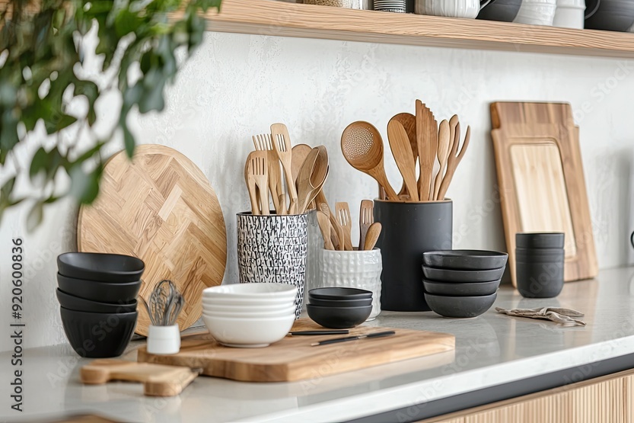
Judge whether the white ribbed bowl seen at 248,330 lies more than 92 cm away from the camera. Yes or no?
Yes.

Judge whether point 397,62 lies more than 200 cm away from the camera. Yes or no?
Yes.

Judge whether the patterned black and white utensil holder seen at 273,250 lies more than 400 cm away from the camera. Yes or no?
No.

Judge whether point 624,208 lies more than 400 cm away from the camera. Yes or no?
No.

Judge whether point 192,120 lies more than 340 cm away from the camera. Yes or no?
No.

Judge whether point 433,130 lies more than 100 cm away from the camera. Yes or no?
Yes.

